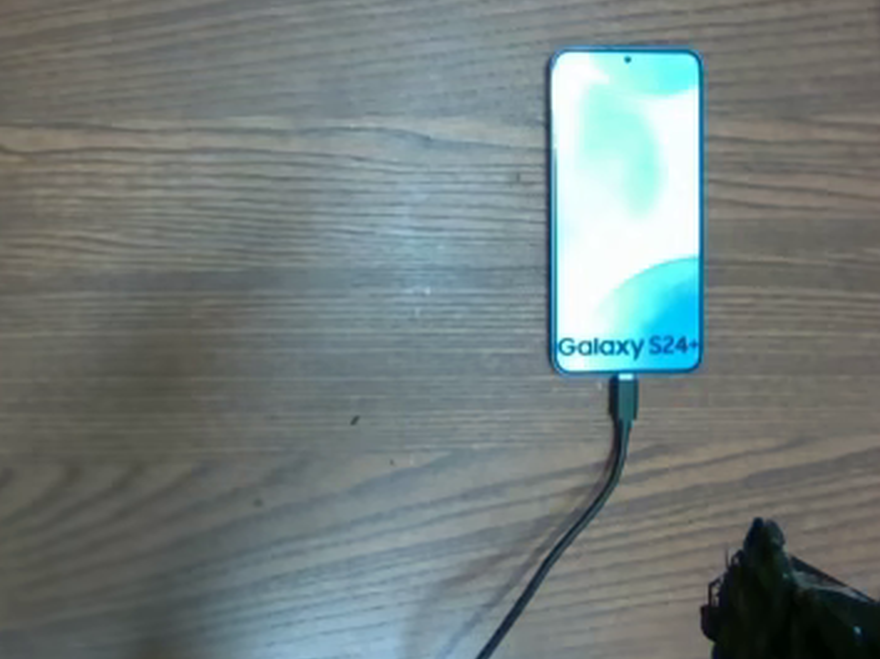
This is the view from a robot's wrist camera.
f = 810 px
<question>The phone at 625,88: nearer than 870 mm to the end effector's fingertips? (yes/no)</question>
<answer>yes</answer>
